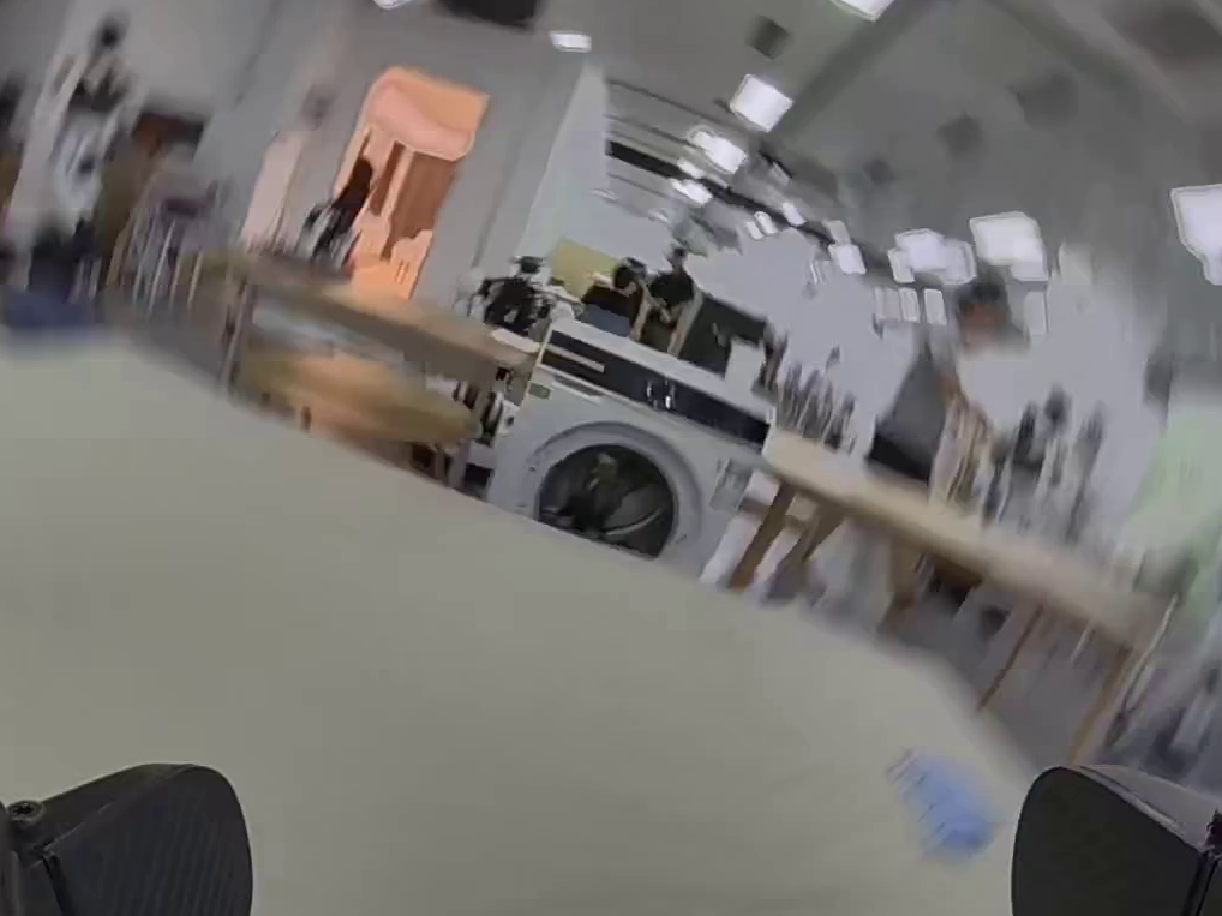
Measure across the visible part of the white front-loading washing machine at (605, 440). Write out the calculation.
Real span ≈ 58.0 cm
Endpoints: (518, 405), (742, 495)
Span in the image = √((742 - 518)² + (495 - 405)²) = 241 px
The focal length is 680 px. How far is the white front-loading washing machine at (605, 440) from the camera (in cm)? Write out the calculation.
Distance from the camera = focal length × real span / span in the image = 680 × 58.0 / 241 = 163.7 cm
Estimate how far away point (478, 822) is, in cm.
45.1
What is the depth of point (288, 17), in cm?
490.0
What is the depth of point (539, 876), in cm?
42.4
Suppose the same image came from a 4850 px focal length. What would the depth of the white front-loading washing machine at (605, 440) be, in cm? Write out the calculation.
Distance from the camera = focal length × real span / span in the image = 4850 × 58.0 / 241 = 1167.2 cm
